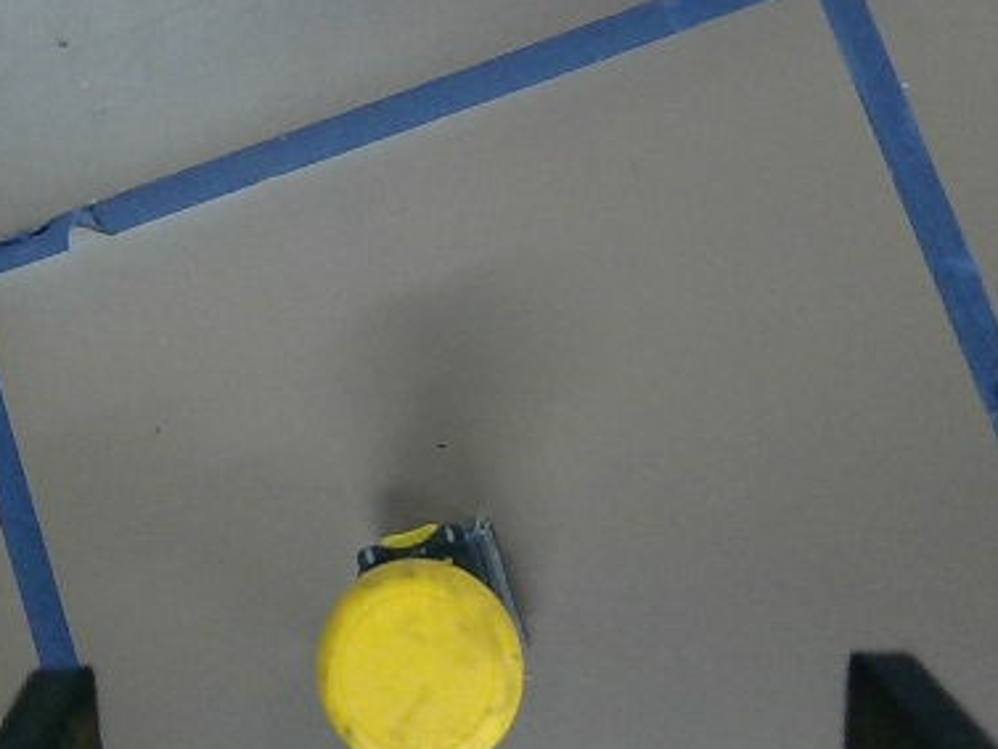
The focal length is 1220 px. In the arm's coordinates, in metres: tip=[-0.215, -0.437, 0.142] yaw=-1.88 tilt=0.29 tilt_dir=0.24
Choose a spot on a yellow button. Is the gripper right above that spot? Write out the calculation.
Yellow button: at (416, 662)
Going straight down, the gripper lands at: (498, 619)
Error right in the image ~ -0.015 m
Error up in the image ~ -0.008 m
Image right, in the arm's axes = (cos(yaw), sin(yaw)) = (cos(-1.88), sin(-1.88)) = (-0.304, -0.953)
Image up, in the arm's axes = (-sin(yaw), cos(yaw)) = (0.953, -0.304)
Move = error right * image right + error up * image up = -0.015 * (-0.304, -0.953) + (-0.008) * (0.953, -0.304) = (-0.003, 0.017) m
Target = tip + move = (-0.215, -0.437) + (-0.003, 0.017) = (-0.218, -0.420) m
Distance to move = sqrt((-0.003)**2 + 0.017**2) = 0.017 m
Lined up (within 0.02 m)? 0.017 < 0.02, so yes
